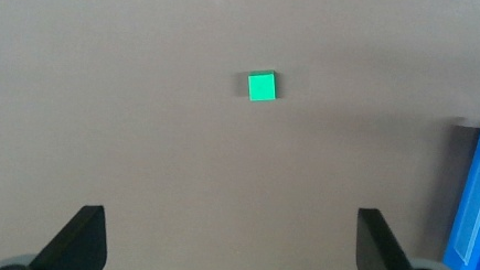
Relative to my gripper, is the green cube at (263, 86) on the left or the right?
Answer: right
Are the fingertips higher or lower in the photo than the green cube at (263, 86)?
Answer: lower
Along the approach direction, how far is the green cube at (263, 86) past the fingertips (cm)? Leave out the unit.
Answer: 43
